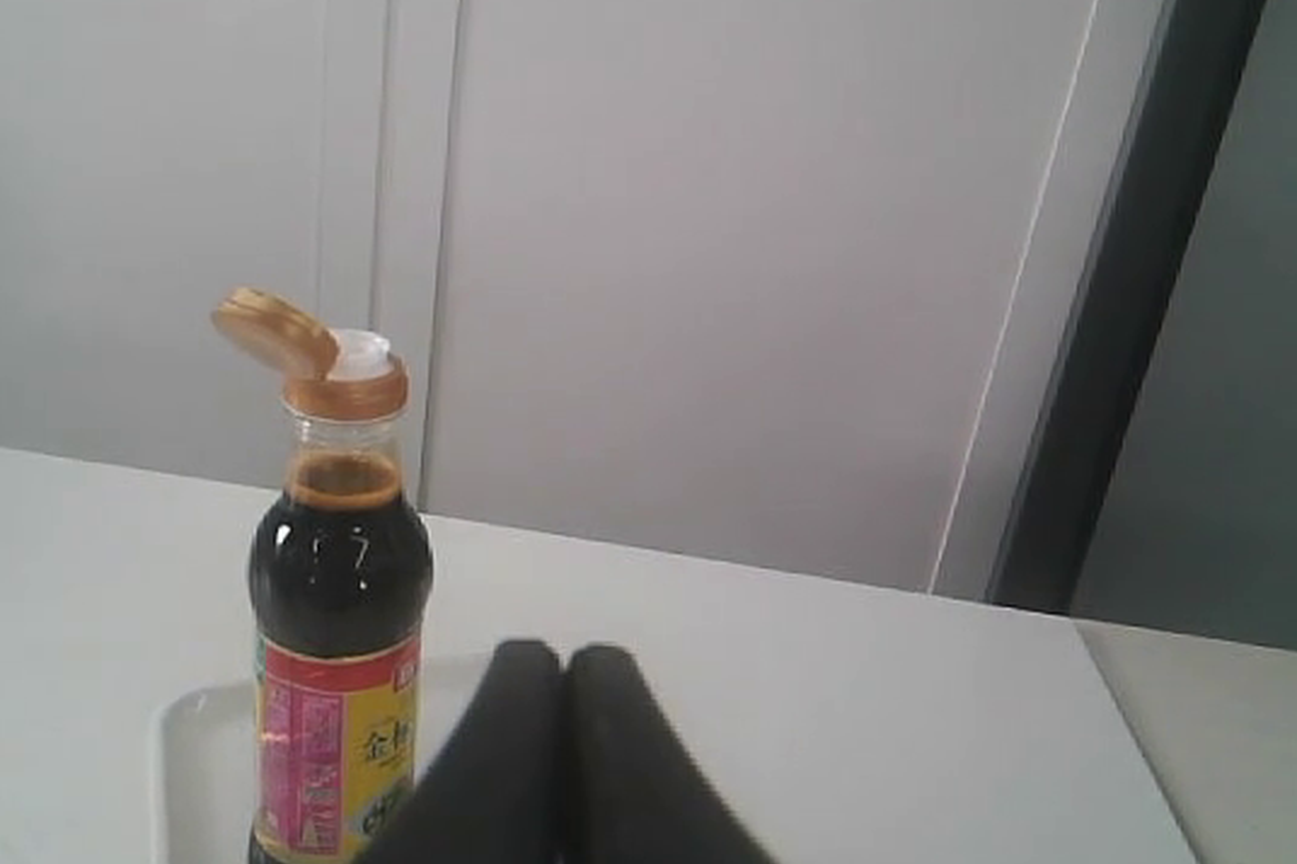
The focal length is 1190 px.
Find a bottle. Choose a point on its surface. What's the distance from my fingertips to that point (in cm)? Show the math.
Where the fingertips would meet: at (558, 733), depth ≈ 12.0 cm
Bottle: at (342, 688), depth ≈ 41.0 cm
Ahead = object depth - fingertip depth = 41.0 - 12.0 = 29.0 cm
Right of the fingertips ≈ -7.6 cm
Down from the fingertips ≈ 6.1 cm
Total distance = sqrt(ahead^2 + right^2 + down^2) = sqrt(29.0^2 + (-7.6)^2 + 6.1^2) = 30.6 cm
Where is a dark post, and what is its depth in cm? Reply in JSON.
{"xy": [1136, 250], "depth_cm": 101.5}
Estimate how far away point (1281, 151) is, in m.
0.959
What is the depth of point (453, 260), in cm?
115.2
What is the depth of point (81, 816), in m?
0.508
